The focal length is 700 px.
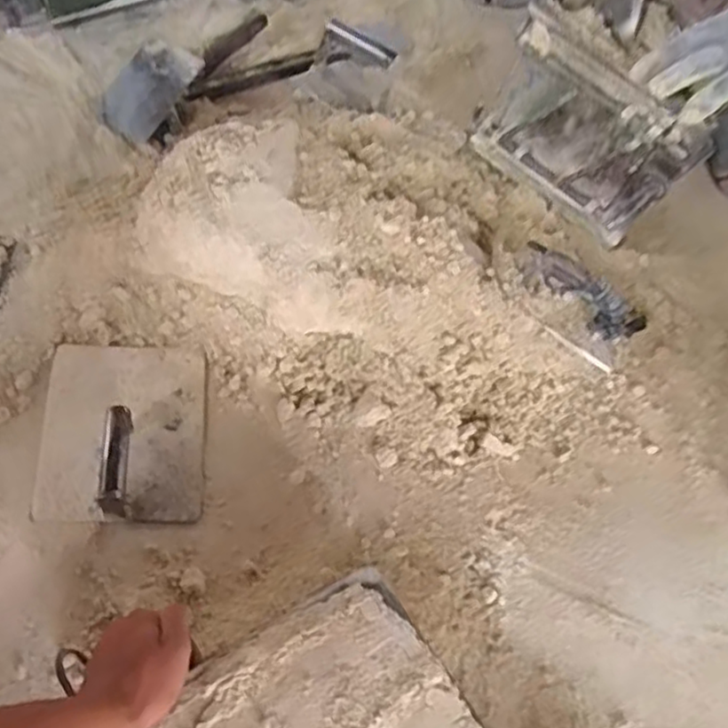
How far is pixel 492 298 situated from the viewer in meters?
0.791

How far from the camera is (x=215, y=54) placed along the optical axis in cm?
101.6

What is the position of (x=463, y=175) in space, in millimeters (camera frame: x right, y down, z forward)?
(114, -222, 926)

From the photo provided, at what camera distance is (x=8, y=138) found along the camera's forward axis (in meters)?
0.854

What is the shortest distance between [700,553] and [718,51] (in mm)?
471

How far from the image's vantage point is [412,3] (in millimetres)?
1147

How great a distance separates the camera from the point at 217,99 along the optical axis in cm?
98.0

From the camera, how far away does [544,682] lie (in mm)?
635

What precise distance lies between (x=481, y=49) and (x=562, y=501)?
690 millimetres

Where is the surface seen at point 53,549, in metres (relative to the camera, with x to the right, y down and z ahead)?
(-0.295, 0.176, 0.612)

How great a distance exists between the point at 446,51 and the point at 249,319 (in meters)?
0.565

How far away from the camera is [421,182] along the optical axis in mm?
893

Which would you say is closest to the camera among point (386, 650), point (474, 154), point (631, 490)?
point (386, 650)

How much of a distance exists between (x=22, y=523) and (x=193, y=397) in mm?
218

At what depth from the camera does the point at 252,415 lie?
28.66 inches

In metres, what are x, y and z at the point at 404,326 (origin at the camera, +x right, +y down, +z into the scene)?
(0.038, -0.035, 0.759)

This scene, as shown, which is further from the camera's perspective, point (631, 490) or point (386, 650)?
point (631, 490)

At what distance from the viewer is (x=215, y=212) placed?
0.725 meters

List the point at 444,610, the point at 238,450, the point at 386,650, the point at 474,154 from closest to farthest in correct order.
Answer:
the point at 386,650 → the point at 444,610 → the point at 238,450 → the point at 474,154

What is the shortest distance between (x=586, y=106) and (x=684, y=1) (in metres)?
0.391

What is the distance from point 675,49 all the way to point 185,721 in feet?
2.460

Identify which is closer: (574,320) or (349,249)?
(349,249)

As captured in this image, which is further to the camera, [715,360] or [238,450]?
[715,360]
